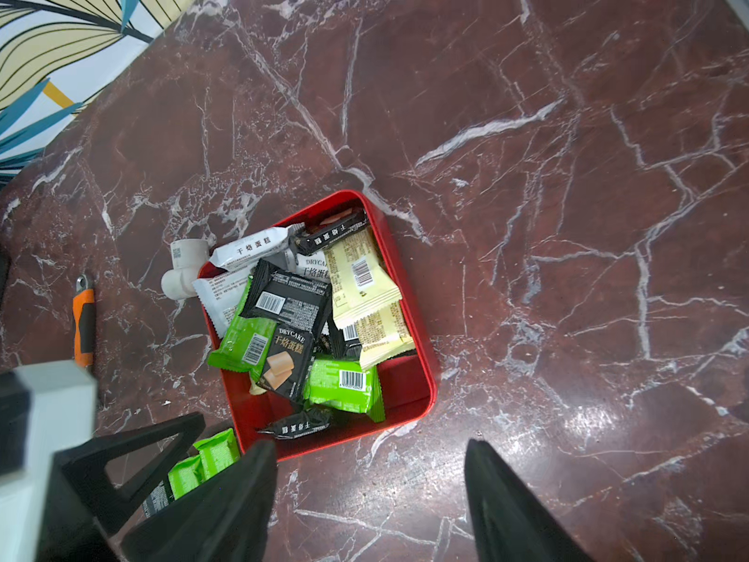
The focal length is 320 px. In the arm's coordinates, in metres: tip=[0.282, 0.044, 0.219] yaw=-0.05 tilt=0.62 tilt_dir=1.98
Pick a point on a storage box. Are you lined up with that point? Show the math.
Storage box: pixel (409, 373)
Where the gripper would land if it went straight down: (432, 364)
Gap right in the picture ≈ -0.027 m
Gap up in the picture ≈ -0.016 m
Picture right, in the arm's axes = (cos(yaw), sin(yaw)) = (cos(-0.05), sin(-0.05)) = (0.999, -0.050)
Picture up, in the arm's axes = (-sin(yaw), cos(yaw)) = (0.050, 0.999)
Move = gap right × picture right + gap up × picture up = -0.027 × (0.999, -0.050) + (-0.016) × (0.050, 0.999) = (-0.028, -0.015) m
Goal = tip + move = (0.282, 0.044) + (-0.028, -0.015) = (0.254, 0.029) m
Distance to move = √((-0.028)² + (-0.015)²) = 0.032 m
Lined up (within 0.02 m)? 0.032 ≥ 0.02, so no
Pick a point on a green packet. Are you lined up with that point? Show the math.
Green packet: pixel (343, 387)
Where the gripper would land if it went straight down: (432, 364)
Gap right in the picture ≈ -0.080 m
Gap up in the picture ≈ -0.025 m
Picture right, in the arm's axes = (cos(yaw), sin(yaw)) = (cos(-0.05), sin(-0.05)) = (0.999, -0.050)
Picture up, in the arm's axes = (-sin(yaw), cos(yaw)) = (0.050, 0.999)
Move = gap right × picture right + gap up × picture up = -0.080 × (0.999, -0.050) + (-0.025) × (0.050, 0.999) = (-0.081, -0.021) m
Goal = tip + move = (0.282, 0.044) + (-0.081, -0.021) = (0.201, 0.023) m
Distance to move = √((-0.081)² + (-0.021)²) = 0.084 m
Lined up (within 0.02 m)? 0.084 ≥ 0.02, so no
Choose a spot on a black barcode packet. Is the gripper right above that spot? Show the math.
Black barcode packet: pixel (287, 297)
Where the gripper would land if it went straight down: (432, 364)
Gap right in the picture ≈ -0.129 m
Gap up in the picture ≈ 0.049 m
Picture right, in the arm's axes = (cos(yaw), sin(yaw)) = (cos(-0.05), sin(-0.05)) = (0.999, -0.050)
Picture up, in the arm's axes = (-sin(yaw), cos(yaw)) = (0.050, 0.999)
Move = gap right × picture right + gap up × picture up = -0.129 × (0.999, -0.050) + 0.049 × (0.050, 0.999) = (-0.126, 0.055) m
Goal = tip + move = (0.282, 0.044) + (-0.126, 0.055) = (0.156, 0.099) m
Distance to move = √((-0.126)² + 0.055²) = 0.137 m
Lined up (within 0.02 m)? 0.137 ≥ 0.02, so no
